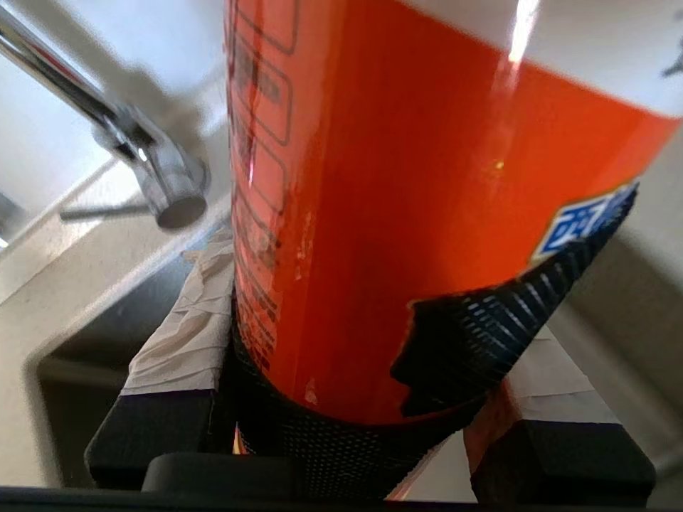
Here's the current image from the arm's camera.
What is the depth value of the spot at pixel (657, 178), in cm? approx. 34.0cm
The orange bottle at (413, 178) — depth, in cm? approx. 4.7cm
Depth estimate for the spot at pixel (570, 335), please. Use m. approx. 0.500m
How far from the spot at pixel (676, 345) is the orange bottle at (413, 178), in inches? approx. 15.2in
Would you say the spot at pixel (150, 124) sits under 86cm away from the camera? yes
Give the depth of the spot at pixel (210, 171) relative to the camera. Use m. approx. 0.452m
